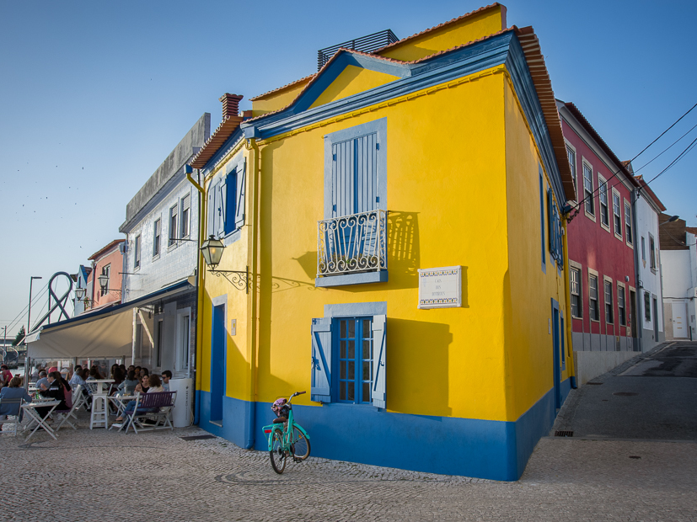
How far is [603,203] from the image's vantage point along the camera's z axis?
20.1 meters

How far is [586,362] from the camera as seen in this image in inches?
638

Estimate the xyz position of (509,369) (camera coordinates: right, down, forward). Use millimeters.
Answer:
(1993, 1340, 7082)

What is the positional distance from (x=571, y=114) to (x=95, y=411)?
1519 cm

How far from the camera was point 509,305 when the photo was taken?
285 inches

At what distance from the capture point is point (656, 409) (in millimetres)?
11791

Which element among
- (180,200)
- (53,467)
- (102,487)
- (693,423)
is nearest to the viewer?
(102,487)

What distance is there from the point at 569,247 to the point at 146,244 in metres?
13.2

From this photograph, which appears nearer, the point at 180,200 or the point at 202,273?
the point at 202,273

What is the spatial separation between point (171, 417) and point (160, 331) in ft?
15.4

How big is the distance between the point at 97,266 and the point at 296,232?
22916mm

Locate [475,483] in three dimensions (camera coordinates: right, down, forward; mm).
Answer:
(1526, 2672, 6860)

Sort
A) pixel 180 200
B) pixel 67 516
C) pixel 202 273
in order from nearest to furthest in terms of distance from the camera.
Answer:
pixel 67 516 → pixel 202 273 → pixel 180 200

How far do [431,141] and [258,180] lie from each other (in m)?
3.42

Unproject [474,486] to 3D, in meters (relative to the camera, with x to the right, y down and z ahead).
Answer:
(1.48, 2.66, 6.75)

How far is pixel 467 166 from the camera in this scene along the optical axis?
25.3 feet

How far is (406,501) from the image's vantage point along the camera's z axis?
624 cm

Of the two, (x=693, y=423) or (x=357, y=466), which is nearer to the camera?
(x=357, y=466)

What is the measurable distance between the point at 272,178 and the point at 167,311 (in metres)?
7.74

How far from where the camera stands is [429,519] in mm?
5581

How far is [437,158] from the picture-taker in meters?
7.98

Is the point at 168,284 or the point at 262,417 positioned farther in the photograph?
the point at 168,284

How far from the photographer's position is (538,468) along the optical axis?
7.68 meters
